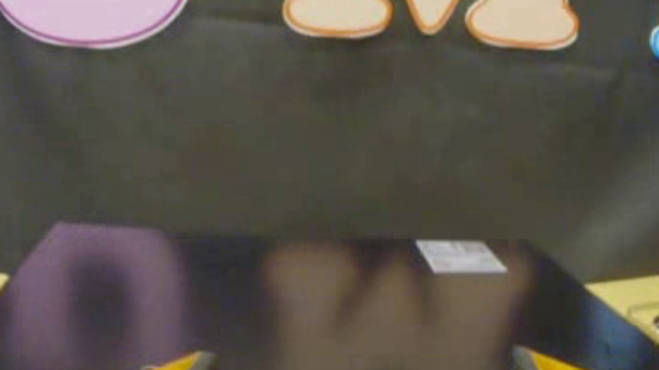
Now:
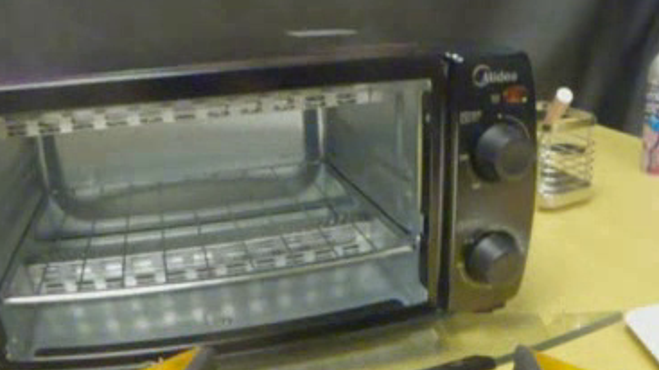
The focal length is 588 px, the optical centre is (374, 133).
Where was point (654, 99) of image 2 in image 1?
out of view
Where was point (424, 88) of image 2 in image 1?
out of view
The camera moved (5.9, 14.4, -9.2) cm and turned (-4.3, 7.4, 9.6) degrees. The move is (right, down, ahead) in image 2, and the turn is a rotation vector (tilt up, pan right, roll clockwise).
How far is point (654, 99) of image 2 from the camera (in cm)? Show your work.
Match in image 1: out of view, so can't triangulate
Depth by eye ≈ 64.6 cm
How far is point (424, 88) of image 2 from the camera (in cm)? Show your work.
Match in image 1: out of view, so can't triangulate
Depth by eye ≈ 30.9 cm
